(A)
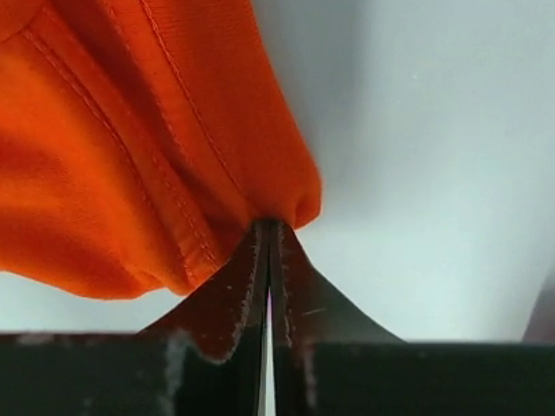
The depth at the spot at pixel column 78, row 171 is 13.8cm.
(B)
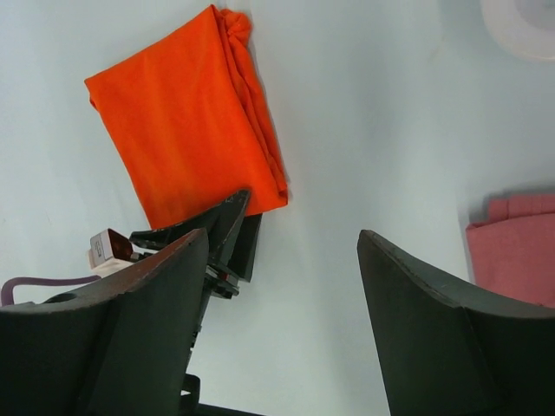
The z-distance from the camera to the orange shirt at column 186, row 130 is 39.0cm.
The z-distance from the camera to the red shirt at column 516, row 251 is 25.9cm.
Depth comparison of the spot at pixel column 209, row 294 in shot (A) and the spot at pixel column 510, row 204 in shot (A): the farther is the spot at pixel column 510, row 204 in shot (A).
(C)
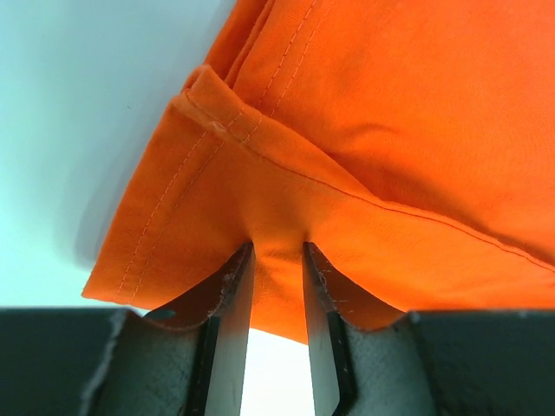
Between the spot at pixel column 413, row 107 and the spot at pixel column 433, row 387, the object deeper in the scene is the spot at pixel column 413, row 107.
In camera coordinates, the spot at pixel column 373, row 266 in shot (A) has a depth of 19.6cm.
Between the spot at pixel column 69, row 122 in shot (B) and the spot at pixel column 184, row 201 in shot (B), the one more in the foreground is the spot at pixel column 184, row 201 in shot (B).
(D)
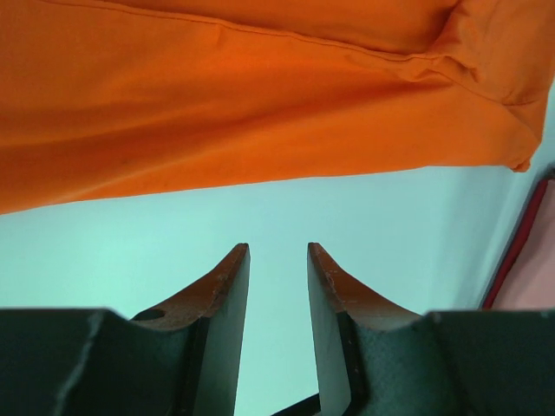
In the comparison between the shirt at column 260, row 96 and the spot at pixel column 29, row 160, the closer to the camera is the spot at pixel column 29, row 160.
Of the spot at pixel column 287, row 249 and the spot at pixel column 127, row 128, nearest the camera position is the spot at pixel column 127, row 128.
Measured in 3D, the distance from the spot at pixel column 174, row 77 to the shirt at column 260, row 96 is 5.0cm.
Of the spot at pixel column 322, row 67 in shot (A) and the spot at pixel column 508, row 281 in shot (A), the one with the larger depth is the spot at pixel column 508, row 281 in shot (A).
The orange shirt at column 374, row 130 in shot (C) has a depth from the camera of 13.2cm.
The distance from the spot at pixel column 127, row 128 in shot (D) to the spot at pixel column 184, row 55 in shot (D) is 4.7cm.
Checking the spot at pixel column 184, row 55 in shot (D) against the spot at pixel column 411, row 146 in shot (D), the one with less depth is the spot at pixel column 184, row 55 in shot (D).
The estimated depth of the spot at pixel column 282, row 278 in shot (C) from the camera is 15.8cm.
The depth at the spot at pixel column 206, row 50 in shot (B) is 36.3cm.
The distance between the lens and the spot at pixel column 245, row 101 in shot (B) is 35.7cm.
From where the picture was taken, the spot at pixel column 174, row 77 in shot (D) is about 17.0cm away.
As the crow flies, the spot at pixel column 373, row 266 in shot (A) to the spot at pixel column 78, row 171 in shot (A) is 11.1cm.
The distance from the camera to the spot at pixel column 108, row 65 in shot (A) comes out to 12.6cm.
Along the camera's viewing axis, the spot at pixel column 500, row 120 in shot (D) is 31.5cm out.
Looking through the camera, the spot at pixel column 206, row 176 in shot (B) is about 38.7cm away.
